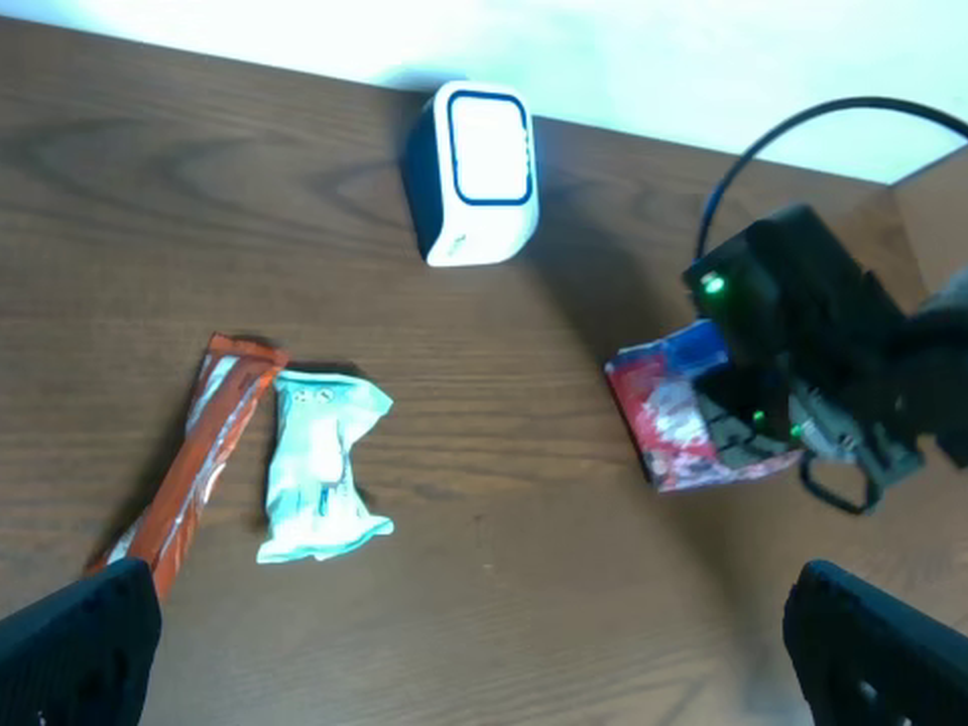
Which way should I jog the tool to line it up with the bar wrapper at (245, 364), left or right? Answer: left
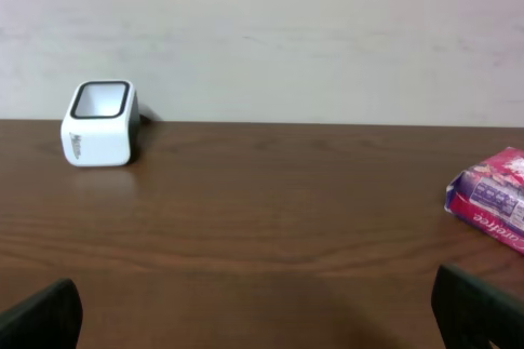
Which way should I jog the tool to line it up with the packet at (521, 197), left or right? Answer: right
